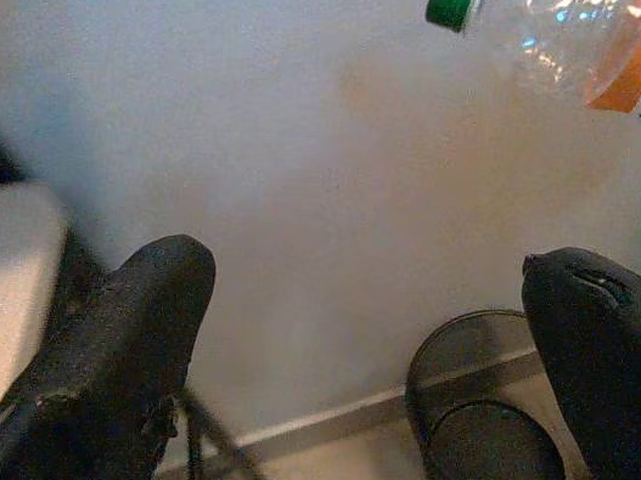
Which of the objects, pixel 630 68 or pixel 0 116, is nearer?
pixel 630 68

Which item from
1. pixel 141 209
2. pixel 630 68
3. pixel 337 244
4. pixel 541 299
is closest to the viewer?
pixel 541 299

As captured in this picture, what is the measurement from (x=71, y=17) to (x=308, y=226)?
26.1cm

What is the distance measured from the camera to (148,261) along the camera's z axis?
8.3 centimetres

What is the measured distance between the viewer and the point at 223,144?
39.2cm

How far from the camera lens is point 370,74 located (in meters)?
0.37

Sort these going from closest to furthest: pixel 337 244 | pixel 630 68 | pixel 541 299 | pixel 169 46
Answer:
pixel 541 299 → pixel 630 68 → pixel 169 46 → pixel 337 244

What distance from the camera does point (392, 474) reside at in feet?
2.63

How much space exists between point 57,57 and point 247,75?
12.4 cm

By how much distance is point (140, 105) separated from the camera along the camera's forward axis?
1.161 ft

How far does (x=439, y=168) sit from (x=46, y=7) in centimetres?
32.8

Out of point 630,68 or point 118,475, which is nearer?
point 118,475

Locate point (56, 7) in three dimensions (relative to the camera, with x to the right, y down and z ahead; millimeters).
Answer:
(-161, -142, 297)

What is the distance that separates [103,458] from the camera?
0.06 meters

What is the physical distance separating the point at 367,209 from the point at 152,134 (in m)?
0.21

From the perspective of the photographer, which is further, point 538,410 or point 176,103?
point 538,410

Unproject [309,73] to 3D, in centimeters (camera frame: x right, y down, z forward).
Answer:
(-0.8, -12.2, 36.0)

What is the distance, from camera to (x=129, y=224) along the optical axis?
42.9cm

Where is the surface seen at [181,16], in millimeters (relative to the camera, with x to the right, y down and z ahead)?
(-90, -145, 316)

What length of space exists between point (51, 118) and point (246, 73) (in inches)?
5.54

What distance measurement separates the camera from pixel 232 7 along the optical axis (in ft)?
1.04

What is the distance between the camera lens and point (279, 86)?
0.36 metres

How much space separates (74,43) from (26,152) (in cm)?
9.4
